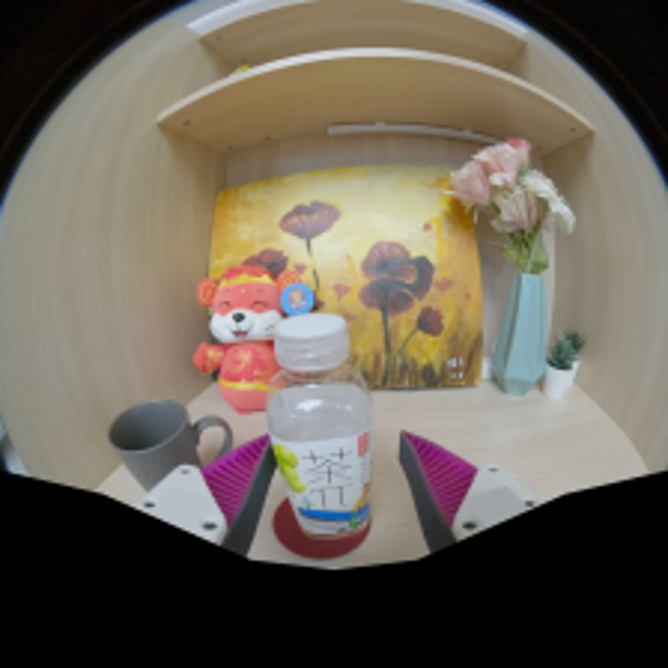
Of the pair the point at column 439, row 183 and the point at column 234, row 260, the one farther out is the point at column 234, row 260.
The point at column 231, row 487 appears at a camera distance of four inches.
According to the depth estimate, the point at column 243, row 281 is fourteen inches from the camera.
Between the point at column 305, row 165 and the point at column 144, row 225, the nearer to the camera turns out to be the point at column 144, row 225.
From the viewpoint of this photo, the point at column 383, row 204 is sixteen inches away.
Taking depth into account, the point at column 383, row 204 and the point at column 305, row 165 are eight inches apart.
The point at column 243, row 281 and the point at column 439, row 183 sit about fifteen inches from each other.
